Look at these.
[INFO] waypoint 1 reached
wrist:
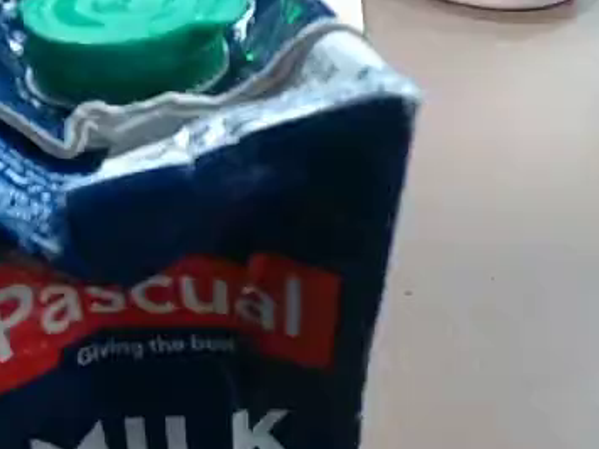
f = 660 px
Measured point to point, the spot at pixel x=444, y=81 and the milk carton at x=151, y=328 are 43 cm apart.
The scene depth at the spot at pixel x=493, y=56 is 52 cm.
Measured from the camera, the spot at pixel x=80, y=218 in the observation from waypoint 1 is 7 cm away.
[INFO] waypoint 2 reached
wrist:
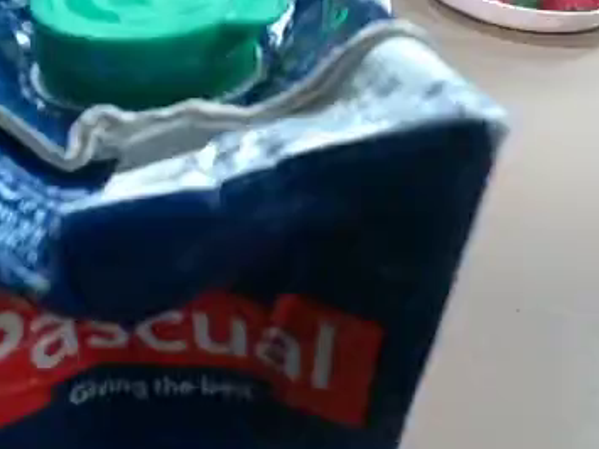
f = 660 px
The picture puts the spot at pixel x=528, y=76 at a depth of 51 cm.
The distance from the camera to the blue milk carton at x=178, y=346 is 8 cm.
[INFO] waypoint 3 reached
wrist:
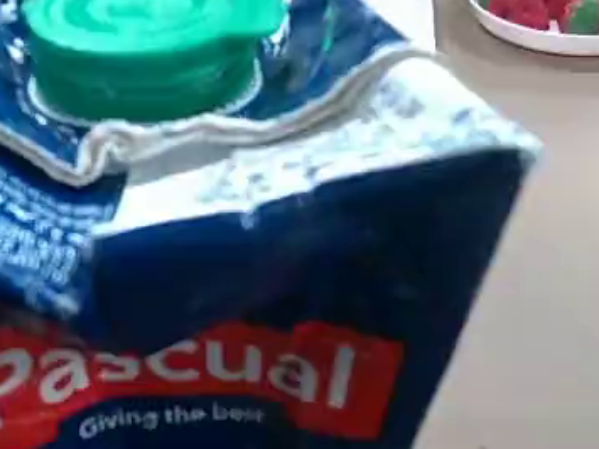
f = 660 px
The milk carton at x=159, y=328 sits 7 cm from the camera.
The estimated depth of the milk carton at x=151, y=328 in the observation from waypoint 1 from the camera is 9 cm.
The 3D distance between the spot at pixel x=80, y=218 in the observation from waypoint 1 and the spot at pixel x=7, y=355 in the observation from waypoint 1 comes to 3 cm.
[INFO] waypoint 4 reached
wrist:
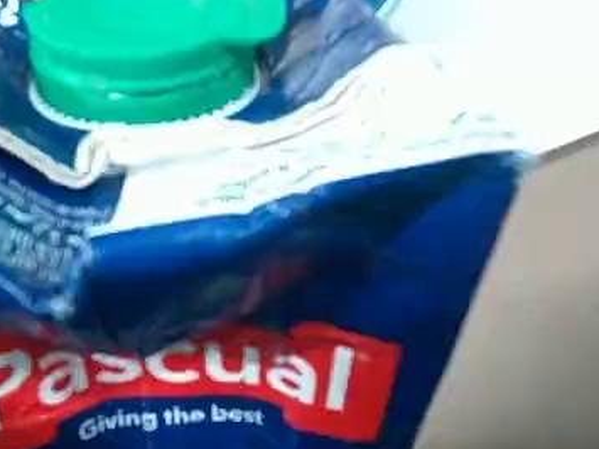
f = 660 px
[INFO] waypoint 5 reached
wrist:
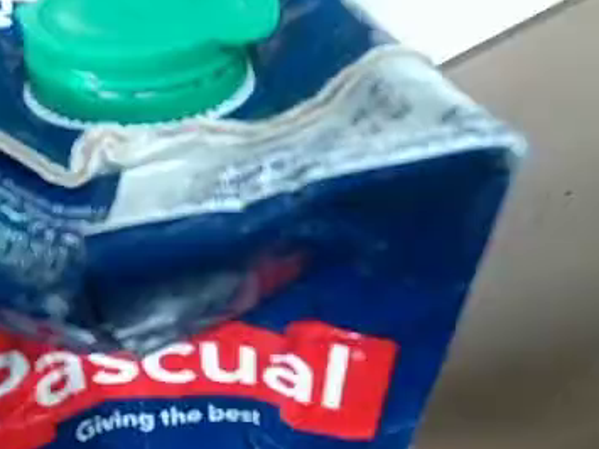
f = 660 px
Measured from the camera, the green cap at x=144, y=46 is 8 cm away.
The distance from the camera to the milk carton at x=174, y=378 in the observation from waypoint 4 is 7 cm.
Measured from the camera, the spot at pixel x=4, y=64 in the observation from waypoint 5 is 9 cm away.
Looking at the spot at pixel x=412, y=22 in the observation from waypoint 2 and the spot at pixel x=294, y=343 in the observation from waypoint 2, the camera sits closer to the spot at pixel x=294, y=343 in the observation from waypoint 2.
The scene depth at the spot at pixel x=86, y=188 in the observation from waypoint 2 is 7 cm.
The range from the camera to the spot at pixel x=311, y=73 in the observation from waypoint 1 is 8 cm.
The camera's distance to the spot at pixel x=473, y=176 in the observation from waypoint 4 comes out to 7 cm.
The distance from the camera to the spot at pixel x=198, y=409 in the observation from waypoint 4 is 8 cm.
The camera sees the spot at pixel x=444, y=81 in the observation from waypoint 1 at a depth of 49 cm.
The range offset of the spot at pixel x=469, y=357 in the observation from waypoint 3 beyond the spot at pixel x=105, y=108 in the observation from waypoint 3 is 25 cm.
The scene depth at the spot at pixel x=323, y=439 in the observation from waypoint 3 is 8 cm.
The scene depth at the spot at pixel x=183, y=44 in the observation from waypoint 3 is 8 cm.
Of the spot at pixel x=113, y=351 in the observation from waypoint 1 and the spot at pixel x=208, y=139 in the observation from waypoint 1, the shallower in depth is the spot at pixel x=208, y=139 in the observation from waypoint 1.
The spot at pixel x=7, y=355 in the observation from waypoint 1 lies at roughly 9 cm from the camera.
